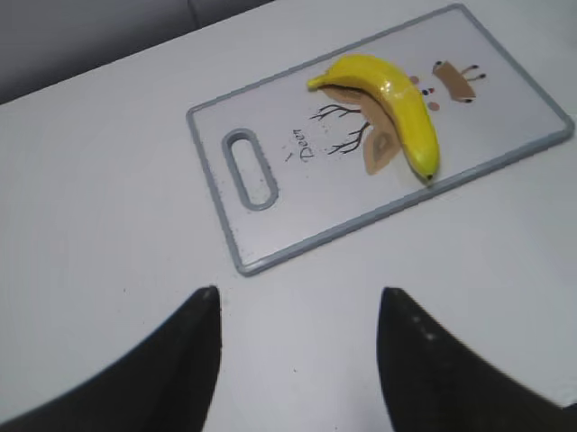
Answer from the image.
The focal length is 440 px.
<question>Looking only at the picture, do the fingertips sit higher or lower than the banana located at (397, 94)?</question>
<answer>lower</answer>
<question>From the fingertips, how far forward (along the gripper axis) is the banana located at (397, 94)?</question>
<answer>36.3 centimetres</answer>
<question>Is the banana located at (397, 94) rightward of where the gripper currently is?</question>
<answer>yep</answer>
